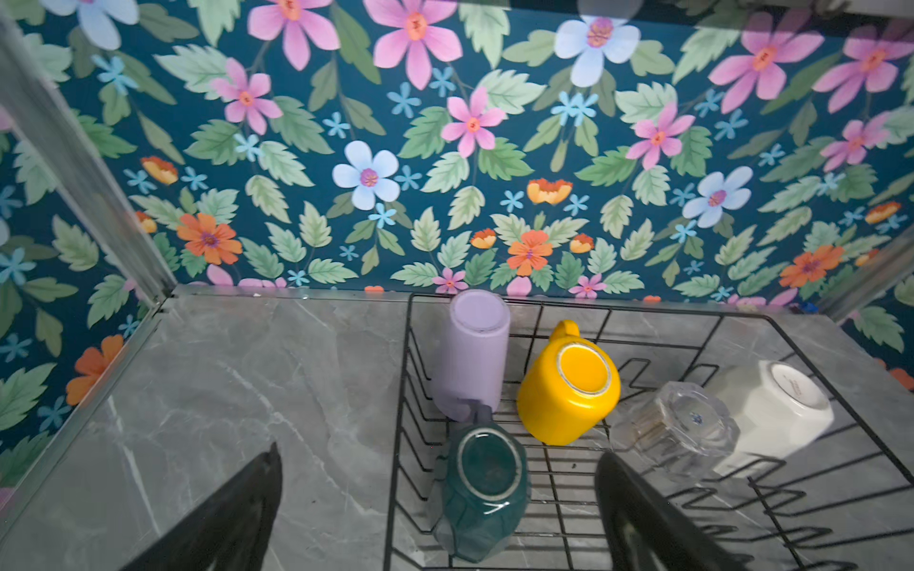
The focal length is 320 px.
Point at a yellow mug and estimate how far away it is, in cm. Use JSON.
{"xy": [569, 391], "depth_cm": 29.2}
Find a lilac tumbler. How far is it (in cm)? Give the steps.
Location: (468, 377)
Endpoints: (440, 351), (505, 360)
Size in the image = sqrt((505 - 440)^2 + (360 - 351)^2) = 66 px
Physical size: about 6.5 cm
Depth = focal length * physical size / size in the image = 320 * 6.5 / 66 = 31.5 cm
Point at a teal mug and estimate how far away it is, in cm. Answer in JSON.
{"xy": [480, 486], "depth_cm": 22.1}
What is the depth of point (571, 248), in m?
0.512
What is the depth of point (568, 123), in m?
0.391
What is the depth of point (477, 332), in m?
0.291
